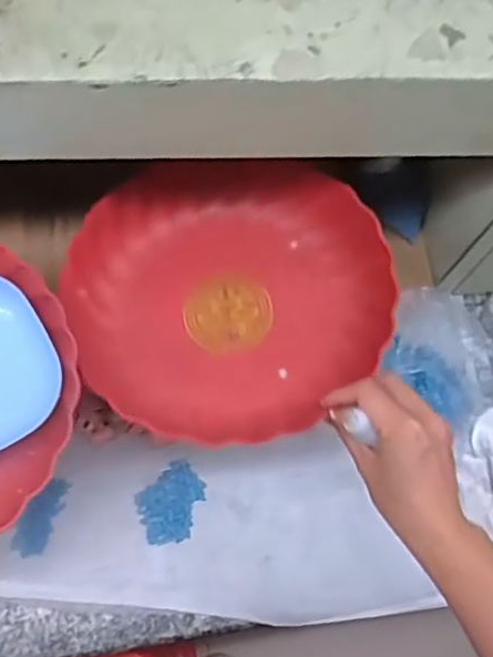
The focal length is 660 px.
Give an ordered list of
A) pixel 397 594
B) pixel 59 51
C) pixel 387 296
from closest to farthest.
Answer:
pixel 59 51 < pixel 387 296 < pixel 397 594

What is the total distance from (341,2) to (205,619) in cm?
46.1

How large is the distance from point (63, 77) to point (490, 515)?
1.629 ft

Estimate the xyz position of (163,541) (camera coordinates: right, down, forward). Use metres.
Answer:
(-0.072, 0.184, 0.553)

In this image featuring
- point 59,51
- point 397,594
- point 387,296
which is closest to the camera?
point 59,51

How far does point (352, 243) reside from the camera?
1.719ft

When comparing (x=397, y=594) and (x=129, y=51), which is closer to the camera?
(x=129, y=51)

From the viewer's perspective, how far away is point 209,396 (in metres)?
0.518

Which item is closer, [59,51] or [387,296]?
[59,51]

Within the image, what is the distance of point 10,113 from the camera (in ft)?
1.711

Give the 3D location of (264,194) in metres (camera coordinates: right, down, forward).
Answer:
(0.013, -0.110, 0.567)

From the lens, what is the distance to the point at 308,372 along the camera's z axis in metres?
0.512

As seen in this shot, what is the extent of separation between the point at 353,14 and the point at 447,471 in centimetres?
28.3

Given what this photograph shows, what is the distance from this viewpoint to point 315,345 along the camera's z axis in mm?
516

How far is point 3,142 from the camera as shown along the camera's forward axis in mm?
533

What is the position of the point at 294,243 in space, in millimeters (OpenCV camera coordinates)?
(38, -69, 567)

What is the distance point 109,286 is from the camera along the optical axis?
539 mm

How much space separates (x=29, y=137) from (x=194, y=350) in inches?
8.68

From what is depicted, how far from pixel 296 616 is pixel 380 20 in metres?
0.444

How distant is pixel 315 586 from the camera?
1.827 ft

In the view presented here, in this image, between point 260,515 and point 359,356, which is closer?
point 359,356

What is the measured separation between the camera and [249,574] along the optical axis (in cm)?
55.6

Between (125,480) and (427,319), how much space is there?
297mm
